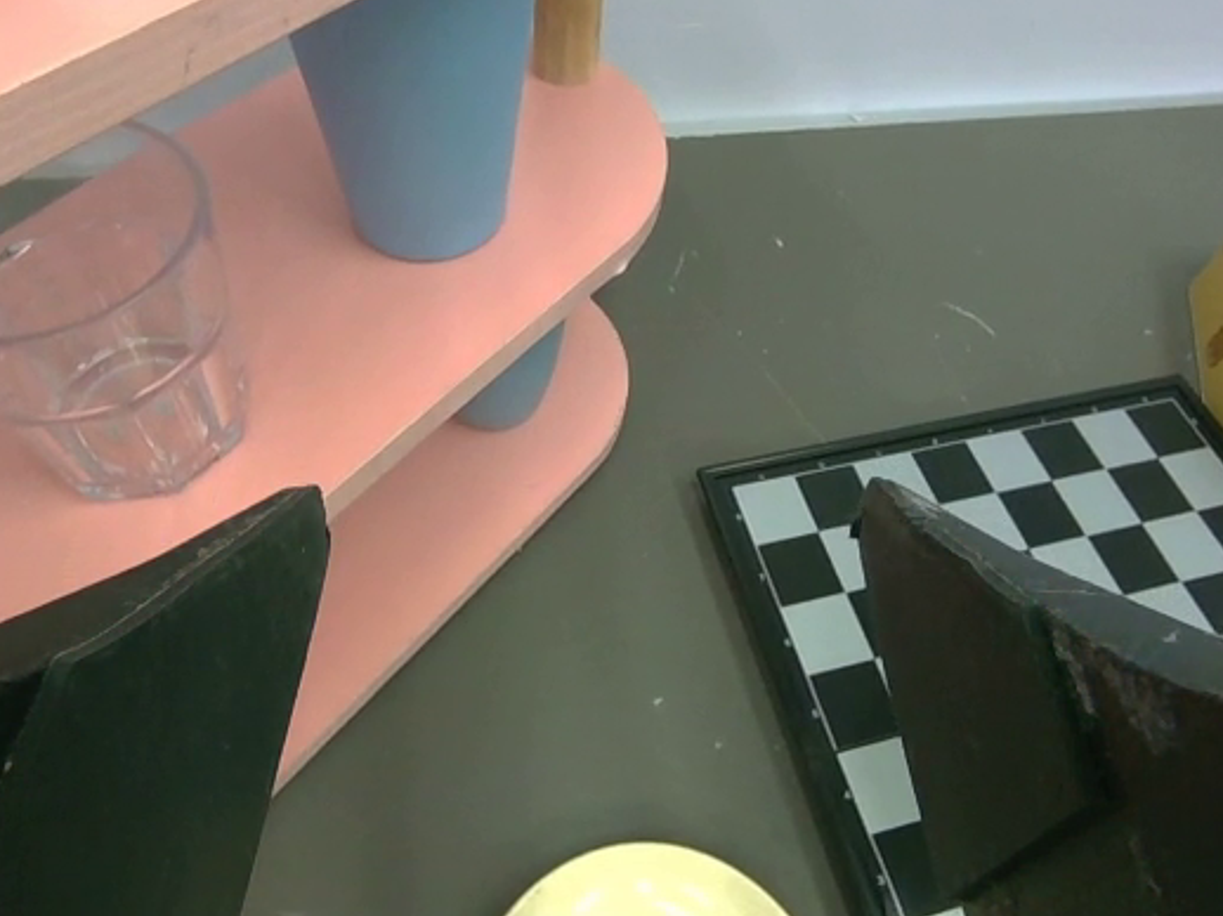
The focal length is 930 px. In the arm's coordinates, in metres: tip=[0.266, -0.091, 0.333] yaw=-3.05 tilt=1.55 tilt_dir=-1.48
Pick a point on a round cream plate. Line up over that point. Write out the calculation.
Round cream plate: at (626, 895)
Spot straight below the gripper: (548, 883)
Gap right in the image ≈ 0.034 m
Gap up in the image ≈ -0.004 m
Image right, in the arm's axes = (cos(yaw), sin(yaw)) = (cos(-3.05), sin(-3.05)) = (-0.996, -0.091)
Image up, in the arm's axes = (-sin(yaw), cos(yaw)) = (0.091, -0.996)
Move = gap right * image right + gap up * image up = 0.034 * (-0.996, -0.091) + (-0.004) * (0.091, -0.996) = (-0.034, 0.001) m
New position = tip + move = (0.266, -0.091) + (-0.034, 0.001) = (0.232, -0.090) m
Length of the move = sqrt((-0.034)^2 + 0.001^2) = 0.034 m
Already lined up (within 0.02 m)? 0.034 >= 0.02, so no
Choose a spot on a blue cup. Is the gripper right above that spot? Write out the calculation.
Blue cup: at (411, 69)
Spot straight below the gripper: (548, 883)
Gap right in the image ≈ -0.051 m
Gap up in the image ≈ 0.164 m
Image right, in the arm's axes = (cos(yaw), sin(yaw)) = (cos(-3.05), sin(-3.05)) = (-0.996, -0.091)
Image up, in the arm's axes = (-sin(yaw), cos(yaw)) = (0.091, -0.996)
Move = gap right * image right + gap up * image up = -0.051 * (-0.996, -0.091) + 0.164 * (0.091, -0.996) = (0.066, -0.159) m
New position = tip + move = (0.266, -0.091) + (0.066, -0.159) = (0.332, -0.250) m
Length of the move = sqrt(0.066^2 + (-0.159)^2) = 0.172 m
Lined up (within 0.02 m)? 0.172 >= 0.02, so no
